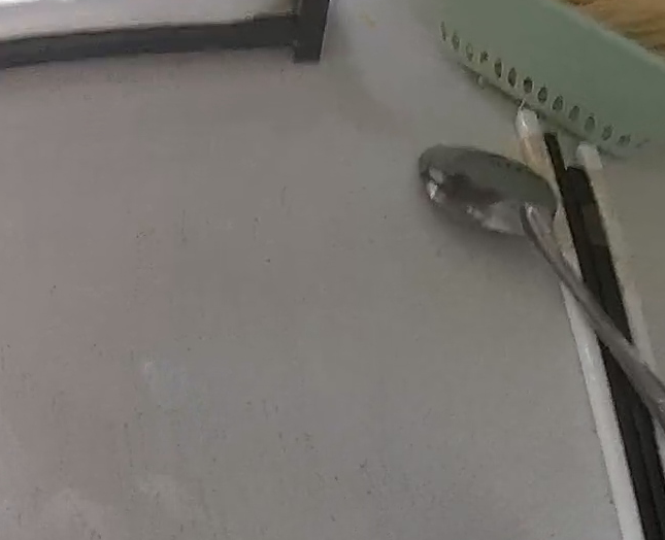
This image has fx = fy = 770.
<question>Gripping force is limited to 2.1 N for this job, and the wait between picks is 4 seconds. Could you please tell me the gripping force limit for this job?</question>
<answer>2.1 N</answer>
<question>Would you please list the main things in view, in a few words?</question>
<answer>Spoon, black and white sticks, green basket, dark frame</answer>
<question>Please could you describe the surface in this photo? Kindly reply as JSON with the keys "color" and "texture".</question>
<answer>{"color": "grey", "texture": "mostly smooth, with small specks and marks"}</answer>
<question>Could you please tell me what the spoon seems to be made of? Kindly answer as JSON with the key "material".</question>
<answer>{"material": "metal"}</answer>
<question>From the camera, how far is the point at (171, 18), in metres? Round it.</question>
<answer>0.29 meters</answer>
